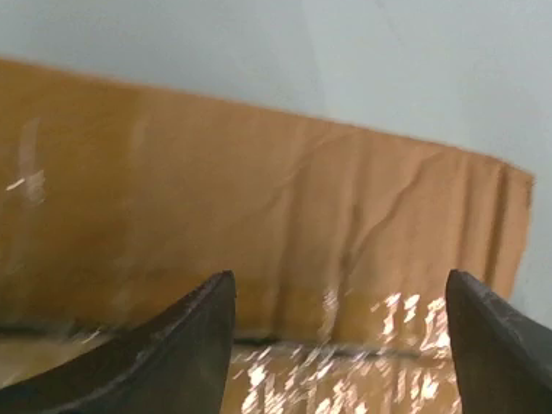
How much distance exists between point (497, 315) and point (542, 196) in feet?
1.278

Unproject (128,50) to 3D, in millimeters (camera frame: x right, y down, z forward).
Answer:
(-96, -103, 390)

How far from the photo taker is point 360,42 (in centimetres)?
43.7

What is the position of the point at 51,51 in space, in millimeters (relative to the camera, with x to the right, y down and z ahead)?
(-140, -98, 378)

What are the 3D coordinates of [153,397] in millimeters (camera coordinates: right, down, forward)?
(-19, 30, 92)

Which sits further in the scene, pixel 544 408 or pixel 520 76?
pixel 520 76

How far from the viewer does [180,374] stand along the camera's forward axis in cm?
10.7

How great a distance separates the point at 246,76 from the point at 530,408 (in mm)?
354

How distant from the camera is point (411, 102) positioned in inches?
17.28

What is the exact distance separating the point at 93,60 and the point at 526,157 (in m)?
0.338

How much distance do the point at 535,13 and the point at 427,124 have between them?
0.165 metres

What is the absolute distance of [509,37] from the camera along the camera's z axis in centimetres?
47.6

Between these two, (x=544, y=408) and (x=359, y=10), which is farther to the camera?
(x=359, y=10)

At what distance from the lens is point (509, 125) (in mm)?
459

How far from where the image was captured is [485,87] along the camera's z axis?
0.460 metres

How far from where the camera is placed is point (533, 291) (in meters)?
0.434

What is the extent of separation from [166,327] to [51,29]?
0.326 metres

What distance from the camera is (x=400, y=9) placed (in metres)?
0.452

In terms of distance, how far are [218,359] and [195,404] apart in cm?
1.8

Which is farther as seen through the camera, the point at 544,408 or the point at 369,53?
the point at 369,53

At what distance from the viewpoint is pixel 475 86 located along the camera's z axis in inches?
18.02
